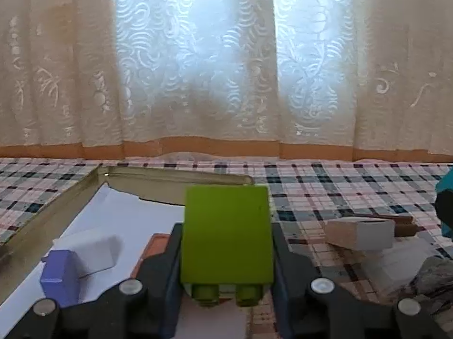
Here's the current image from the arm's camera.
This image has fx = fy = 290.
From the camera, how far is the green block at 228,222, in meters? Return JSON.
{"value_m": 0.100}
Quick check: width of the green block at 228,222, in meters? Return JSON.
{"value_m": 0.030}
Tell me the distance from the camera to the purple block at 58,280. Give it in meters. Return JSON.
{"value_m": 0.162}
